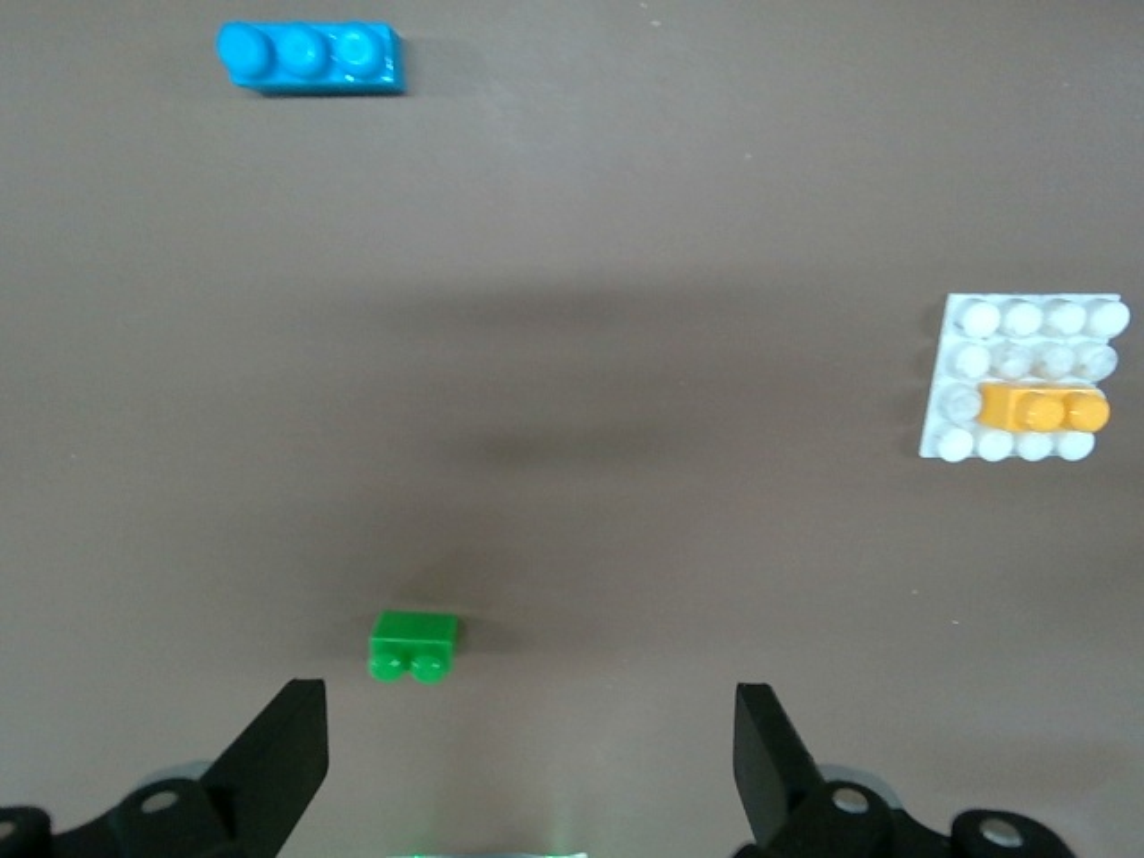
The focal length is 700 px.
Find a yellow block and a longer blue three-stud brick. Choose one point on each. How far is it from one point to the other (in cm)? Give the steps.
Yellow block: at (1010, 406), depth ≈ 49.0 cm
Longer blue three-stud brick: at (311, 58), depth ≈ 38.7 cm
Offset in the image plane ≈ 49.7 cm
Depth offset = 49.0 - 38.7 = 10.3 cm
Total distance = √(offset in the image plane² + depth offset²) = √(49.7² + 10.3²) = 50.8 cm
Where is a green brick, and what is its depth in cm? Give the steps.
Position in the image: (415, 644)
Edge pixels: (370, 644), (452, 650)
Apparent size = √((452 - 370)² + (650 - 644)²) = 82 px
Real size ≈ 6.4 cm
Distance = focal length × real size / apparent size = 700 × 6.4 / 82 = 54.6 cm
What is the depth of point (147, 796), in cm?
10.3
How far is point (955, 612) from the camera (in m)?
0.599
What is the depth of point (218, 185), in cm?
45.4
